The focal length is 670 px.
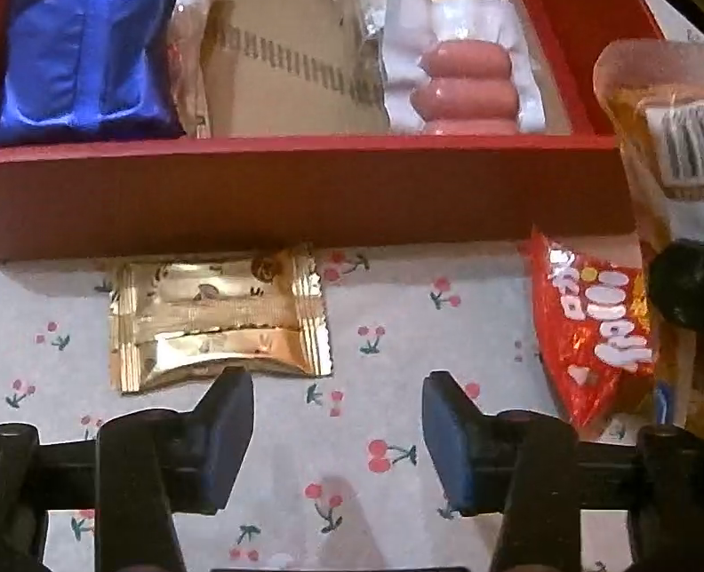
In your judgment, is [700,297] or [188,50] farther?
[188,50]

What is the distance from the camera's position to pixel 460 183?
226 millimetres

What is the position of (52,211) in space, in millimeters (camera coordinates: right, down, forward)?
(-102, -24, 210)

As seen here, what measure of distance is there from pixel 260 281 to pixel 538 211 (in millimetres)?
111

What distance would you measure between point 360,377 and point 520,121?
123mm

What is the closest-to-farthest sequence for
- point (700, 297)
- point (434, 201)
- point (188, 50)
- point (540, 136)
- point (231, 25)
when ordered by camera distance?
point (700, 297), point (540, 136), point (434, 201), point (188, 50), point (231, 25)

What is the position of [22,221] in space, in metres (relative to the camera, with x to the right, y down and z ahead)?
(-0.116, -0.021, 0.214)

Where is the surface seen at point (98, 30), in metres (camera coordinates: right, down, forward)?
(-0.095, -0.094, 0.222)

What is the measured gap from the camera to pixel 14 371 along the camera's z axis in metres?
0.222

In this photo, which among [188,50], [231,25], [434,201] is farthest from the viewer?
[231,25]

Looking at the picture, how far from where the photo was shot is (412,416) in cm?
23.8

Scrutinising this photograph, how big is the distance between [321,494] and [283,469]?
0.052 ft

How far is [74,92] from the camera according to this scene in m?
0.211

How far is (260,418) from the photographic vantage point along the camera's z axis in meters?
0.229

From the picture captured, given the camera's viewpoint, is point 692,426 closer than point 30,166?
Yes

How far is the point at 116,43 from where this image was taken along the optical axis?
8.67 inches

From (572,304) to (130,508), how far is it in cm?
20.7

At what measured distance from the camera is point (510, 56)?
26.5 cm

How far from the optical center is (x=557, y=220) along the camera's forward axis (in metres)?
0.262

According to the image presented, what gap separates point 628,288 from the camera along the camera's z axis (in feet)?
0.828

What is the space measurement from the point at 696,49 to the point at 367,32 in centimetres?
17.1

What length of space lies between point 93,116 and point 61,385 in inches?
3.80

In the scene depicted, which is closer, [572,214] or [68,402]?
[68,402]
